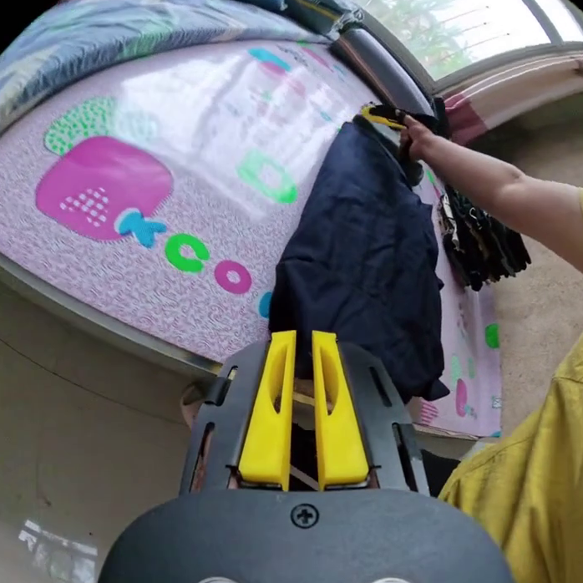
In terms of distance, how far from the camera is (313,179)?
0.39m

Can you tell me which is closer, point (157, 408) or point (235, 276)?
point (235, 276)

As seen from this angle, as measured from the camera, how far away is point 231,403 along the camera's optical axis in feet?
0.26

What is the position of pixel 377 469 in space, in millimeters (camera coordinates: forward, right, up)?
(52, 25, -51)

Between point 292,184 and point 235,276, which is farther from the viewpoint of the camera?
point 292,184

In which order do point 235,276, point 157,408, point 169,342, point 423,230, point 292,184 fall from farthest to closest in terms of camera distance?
point 157,408, point 423,230, point 292,184, point 235,276, point 169,342

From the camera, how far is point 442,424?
448mm

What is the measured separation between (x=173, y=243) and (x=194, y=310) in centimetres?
7.0

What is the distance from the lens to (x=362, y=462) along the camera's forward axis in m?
0.06

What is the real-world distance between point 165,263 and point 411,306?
35.4 cm

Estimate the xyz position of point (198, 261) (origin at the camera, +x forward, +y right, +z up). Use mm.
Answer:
(228, -93, 32)

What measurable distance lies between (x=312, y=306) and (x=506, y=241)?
87.4 cm

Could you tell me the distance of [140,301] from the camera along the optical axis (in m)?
0.18

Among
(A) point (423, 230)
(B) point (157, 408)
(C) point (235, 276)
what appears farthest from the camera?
(B) point (157, 408)

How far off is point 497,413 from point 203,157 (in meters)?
1.25

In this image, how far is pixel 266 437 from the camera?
6.5cm

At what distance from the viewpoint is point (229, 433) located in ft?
0.22

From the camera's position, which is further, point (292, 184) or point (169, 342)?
point (292, 184)

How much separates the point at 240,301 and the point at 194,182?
0.15 meters

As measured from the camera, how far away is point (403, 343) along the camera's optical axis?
31.0cm

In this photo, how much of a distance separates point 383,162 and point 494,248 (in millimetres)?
578

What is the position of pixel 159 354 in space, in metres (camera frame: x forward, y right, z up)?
(0.187, -0.120, -0.051)

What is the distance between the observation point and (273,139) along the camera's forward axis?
0.36 metres
